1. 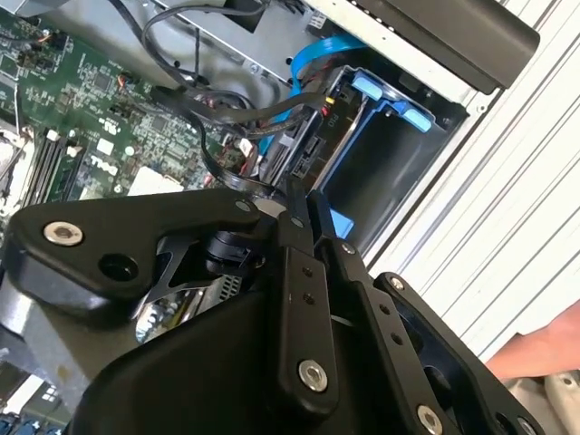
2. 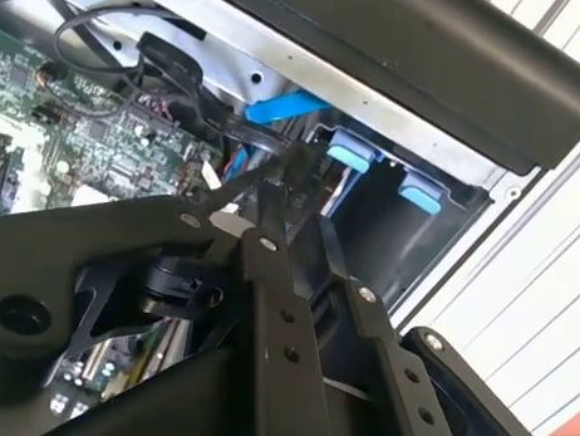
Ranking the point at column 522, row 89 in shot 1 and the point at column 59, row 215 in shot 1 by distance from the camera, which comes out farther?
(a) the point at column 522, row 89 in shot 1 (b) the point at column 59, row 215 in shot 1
(a) the point at column 522, row 89 in shot 1

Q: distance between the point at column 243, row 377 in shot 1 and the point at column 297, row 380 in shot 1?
11 mm

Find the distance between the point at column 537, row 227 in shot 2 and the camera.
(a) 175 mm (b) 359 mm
(b) 359 mm

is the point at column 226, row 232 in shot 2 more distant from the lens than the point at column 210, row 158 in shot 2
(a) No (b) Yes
(a) No

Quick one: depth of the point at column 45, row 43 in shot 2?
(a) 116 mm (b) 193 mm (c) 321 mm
(c) 321 mm

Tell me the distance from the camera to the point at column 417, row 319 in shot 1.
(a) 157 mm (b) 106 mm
(b) 106 mm

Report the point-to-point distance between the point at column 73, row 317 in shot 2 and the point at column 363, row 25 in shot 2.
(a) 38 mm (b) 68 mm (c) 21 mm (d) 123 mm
(d) 123 mm

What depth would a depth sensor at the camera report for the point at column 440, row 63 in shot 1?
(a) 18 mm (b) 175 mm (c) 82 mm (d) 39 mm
(b) 175 mm

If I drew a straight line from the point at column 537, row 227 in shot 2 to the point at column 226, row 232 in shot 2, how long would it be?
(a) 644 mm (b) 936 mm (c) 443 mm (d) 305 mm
(d) 305 mm

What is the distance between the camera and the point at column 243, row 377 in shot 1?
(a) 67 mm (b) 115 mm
(a) 67 mm

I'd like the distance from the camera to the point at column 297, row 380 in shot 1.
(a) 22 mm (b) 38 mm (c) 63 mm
(c) 63 mm

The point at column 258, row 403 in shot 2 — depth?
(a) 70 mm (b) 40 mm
(a) 70 mm

